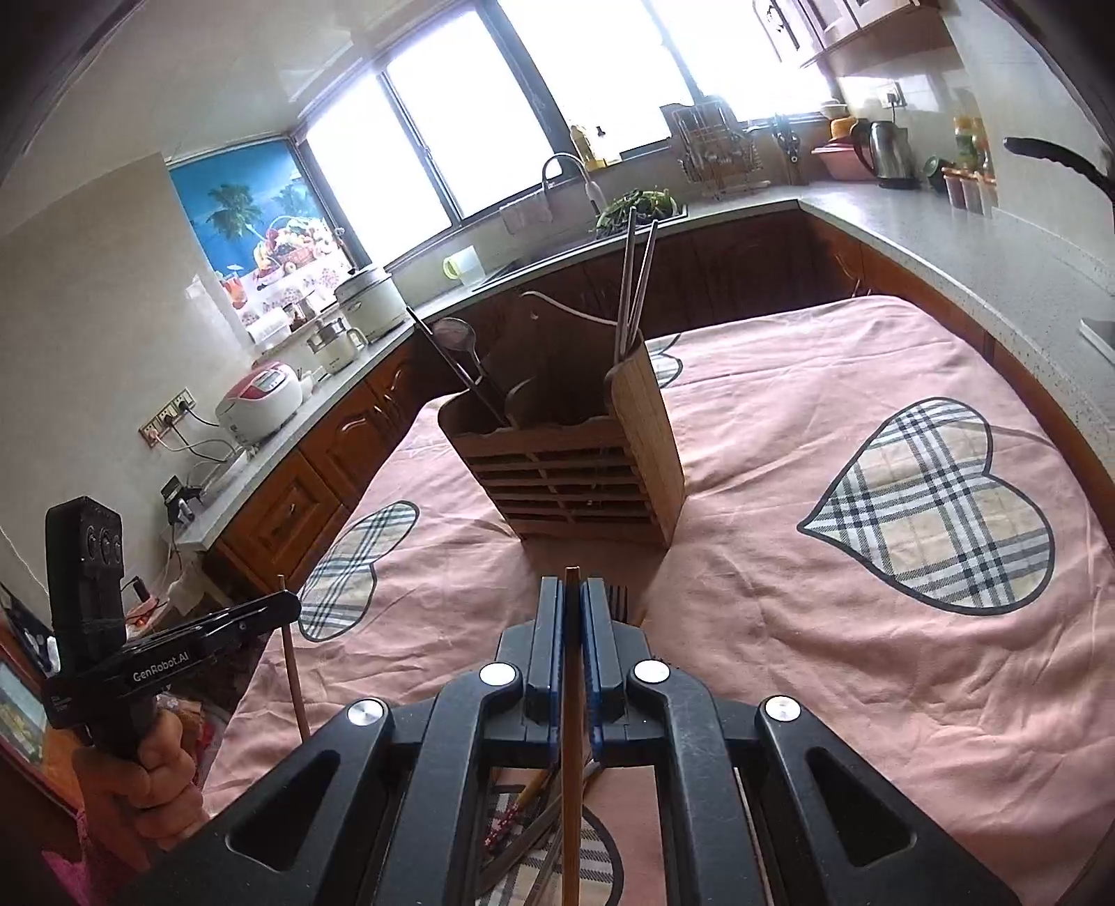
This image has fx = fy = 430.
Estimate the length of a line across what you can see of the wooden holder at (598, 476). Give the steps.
Real size ≈ 17.1 cm
Opposite edges: (440, 411), (670, 428)
Size in pixels = √((670 - 440)² + (428 - 411)²) = 231 px
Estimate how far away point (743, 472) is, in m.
0.324
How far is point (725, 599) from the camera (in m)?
0.250
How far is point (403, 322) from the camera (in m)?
1.686
